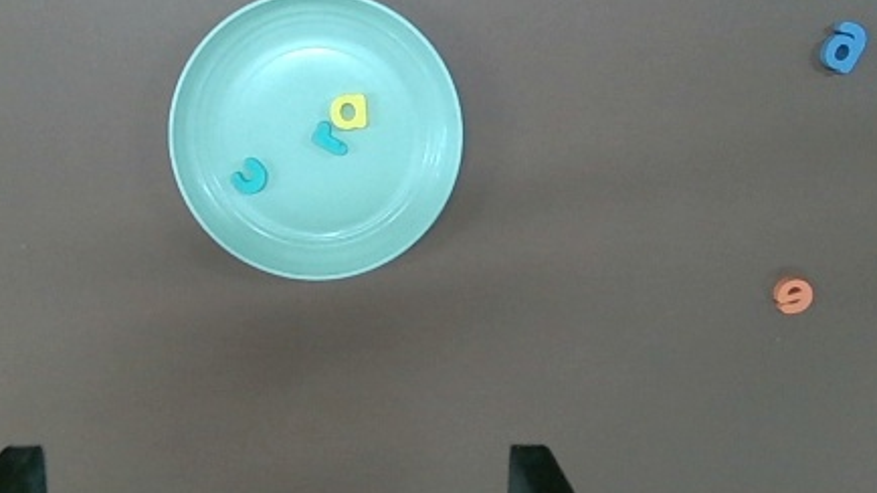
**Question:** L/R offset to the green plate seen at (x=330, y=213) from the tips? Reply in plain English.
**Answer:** The lateral shift required before the jaws line up with the green plate is 10 millimeters to the right.

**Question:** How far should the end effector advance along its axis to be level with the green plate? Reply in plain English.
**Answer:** Looking down the gripper's axis, the fingertips are behind the green plate by 390 millimeters.

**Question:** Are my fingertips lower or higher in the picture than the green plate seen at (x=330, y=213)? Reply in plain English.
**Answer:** In the picture, the fingertips appear lower than the green plate seen at (x=330, y=213).

